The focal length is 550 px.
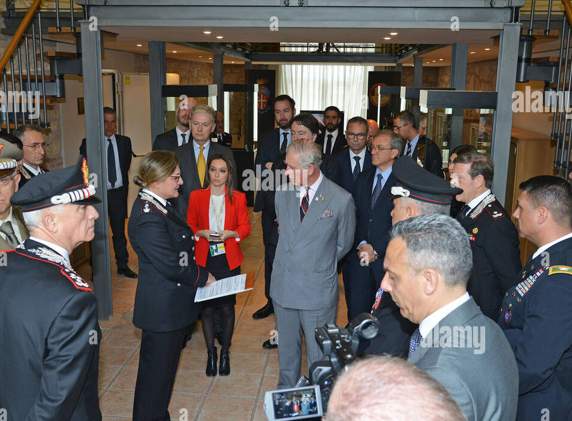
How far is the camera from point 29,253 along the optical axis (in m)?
1.99

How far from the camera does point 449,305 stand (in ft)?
5.56

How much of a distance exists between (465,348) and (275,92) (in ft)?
35.7

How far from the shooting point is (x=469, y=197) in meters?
3.33

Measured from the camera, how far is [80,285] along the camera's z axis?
6.47ft

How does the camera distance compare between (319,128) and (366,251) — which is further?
(319,128)

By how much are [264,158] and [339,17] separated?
170cm

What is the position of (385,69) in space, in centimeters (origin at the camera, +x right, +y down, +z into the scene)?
(253, -360, 1393)

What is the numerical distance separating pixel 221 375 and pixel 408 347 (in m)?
2.55

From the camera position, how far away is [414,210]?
2.62m

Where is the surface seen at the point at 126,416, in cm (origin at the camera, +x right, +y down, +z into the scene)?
(-109, 141, 372)

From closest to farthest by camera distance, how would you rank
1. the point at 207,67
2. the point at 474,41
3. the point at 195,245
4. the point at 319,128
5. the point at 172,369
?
the point at 172,369
the point at 195,245
the point at 319,128
the point at 474,41
the point at 207,67

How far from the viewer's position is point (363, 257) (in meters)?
3.64

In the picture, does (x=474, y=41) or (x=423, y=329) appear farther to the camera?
(x=474, y=41)

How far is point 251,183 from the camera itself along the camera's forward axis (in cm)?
1035

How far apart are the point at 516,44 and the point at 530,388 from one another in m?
3.50

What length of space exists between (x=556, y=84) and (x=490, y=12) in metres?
0.89

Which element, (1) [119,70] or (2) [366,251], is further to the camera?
(1) [119,70]

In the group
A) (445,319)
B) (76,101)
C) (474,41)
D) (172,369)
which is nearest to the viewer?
(445,319)

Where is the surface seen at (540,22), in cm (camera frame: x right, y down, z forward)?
(249, -184, 538)

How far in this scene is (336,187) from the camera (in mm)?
3544

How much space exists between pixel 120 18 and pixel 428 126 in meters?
3.55

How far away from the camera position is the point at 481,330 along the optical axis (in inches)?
64.5
